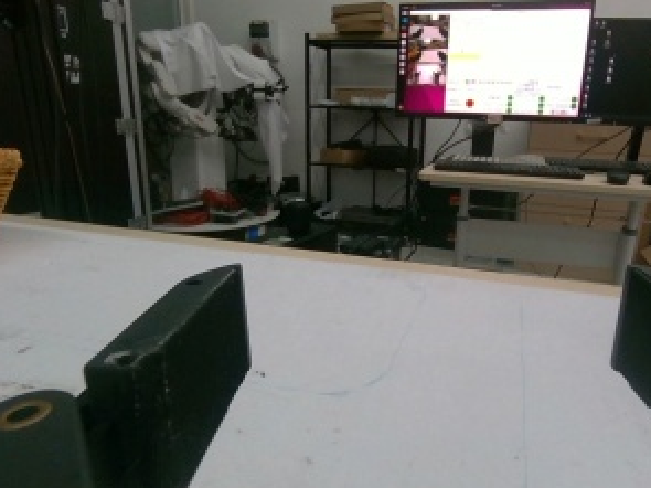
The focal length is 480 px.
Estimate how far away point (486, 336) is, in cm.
30.4
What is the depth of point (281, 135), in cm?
303.8
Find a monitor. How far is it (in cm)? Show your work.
Pixel: (491, 54)
Endpoints: (398, 60), (585, 60)
Size in the image = 585 − 398 = 187 px
Real size ≈ 58.8 cm
Depth = focal length × real size / size in the image = 480 × 58.8 / 187 = 150.9 cm
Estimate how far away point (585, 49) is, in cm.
142.9
